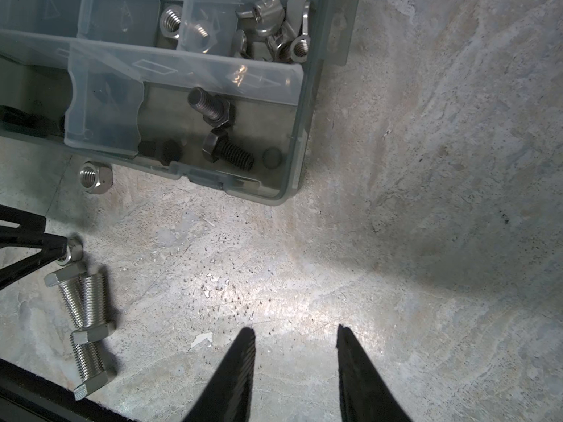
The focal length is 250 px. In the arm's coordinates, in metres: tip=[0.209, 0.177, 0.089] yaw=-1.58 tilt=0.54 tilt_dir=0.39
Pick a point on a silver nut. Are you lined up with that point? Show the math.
Silver nut: pixel (94, 173)
Where the gripper would land: (317, 278)
Error right in the picture ≈ -0.192 m
Error up in the picture ≈ 0.076 m
Picture right, in the arm's axes = (cos(yaw), sin(yaw)) = (cos(-1.58), sin(-1.58)) = (-0.009, -1.000)
Picture up, in the arm's axes = (-sin(yaw), cos(yaw)) = (1.000, -0.009)
Move = error right * picture right + error up * picture up = -0.192 * (-0.009, -1.000) + 0.076 * (1.000, -0.009) = (0.078, 0.191) m
Target = tip + move = (0.209, 0.177) + (0.078, 0.191) = (0.287, 0.368) m
Distance to move = sqrt(0.078^2 + 0.191^2) = 0.206 m
Lined up (within 0.02 m)? 0.206 >= 0.02, so no
